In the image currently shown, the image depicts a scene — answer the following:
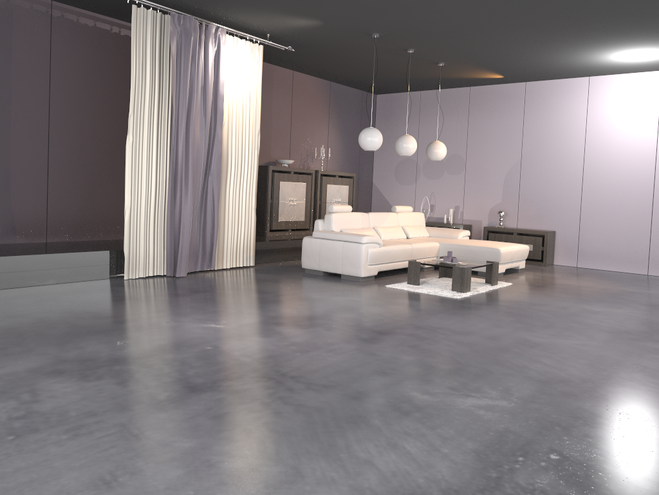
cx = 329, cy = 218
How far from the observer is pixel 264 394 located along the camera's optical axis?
111 inches

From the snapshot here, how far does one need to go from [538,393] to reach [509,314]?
6.89ft

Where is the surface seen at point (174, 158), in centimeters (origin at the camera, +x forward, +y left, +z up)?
(626, 170, 66)

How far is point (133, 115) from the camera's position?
234 inches

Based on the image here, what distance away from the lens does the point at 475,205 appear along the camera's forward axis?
1012 centimetres

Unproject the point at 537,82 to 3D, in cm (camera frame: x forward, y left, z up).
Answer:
(943, -343, 227)

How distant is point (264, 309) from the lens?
482 cm

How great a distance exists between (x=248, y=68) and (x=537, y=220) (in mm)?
5366

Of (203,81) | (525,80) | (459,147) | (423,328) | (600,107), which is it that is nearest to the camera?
(423,328)

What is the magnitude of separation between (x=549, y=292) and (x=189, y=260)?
4102mm

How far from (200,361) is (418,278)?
11.6 ft

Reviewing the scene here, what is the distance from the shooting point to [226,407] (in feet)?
8.64

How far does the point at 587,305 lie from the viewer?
573 centimetres

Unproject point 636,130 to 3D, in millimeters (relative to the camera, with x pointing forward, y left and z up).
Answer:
(8527, -4587, 1326)

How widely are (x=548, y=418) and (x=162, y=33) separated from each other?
5.36 metres

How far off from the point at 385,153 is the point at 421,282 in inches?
201

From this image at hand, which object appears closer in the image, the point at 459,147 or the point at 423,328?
the point at 423,328

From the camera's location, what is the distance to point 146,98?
238 inches

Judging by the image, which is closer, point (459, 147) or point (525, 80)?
point (525, 80)

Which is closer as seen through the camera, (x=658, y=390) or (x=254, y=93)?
(x=658, y=390)

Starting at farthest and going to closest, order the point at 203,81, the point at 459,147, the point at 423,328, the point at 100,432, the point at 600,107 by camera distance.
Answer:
1. the point at 459,147
2. the point at 600,107
3. the point at 203,81
4. the point at 423,328
5. the point at 100,432

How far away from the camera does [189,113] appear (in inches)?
248

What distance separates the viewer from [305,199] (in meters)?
9.29
